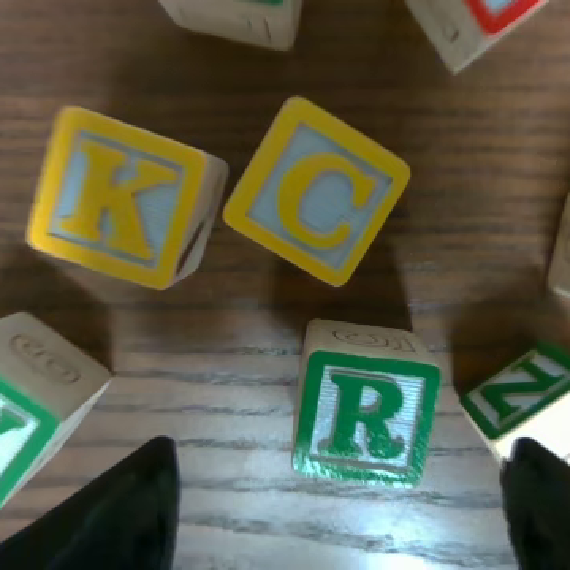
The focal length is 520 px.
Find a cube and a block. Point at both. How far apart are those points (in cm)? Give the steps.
Cube: pixel (371, 369), depth: about 11.2 cm
Block: pixel (5, 390), depth: about 10.8 cm
Gap in the image plane: about 7.8 cm
Depth gap = 11.2 - 10.8 = 0.4 cm
Straight-line distance = sqrt(gap in the image plane^2 + depth gap^2) = sqrt(7.8^2 + 0.4^2) = 7.8 cm
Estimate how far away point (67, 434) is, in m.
0.133
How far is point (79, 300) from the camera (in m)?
0.137
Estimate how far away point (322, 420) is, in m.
0.113
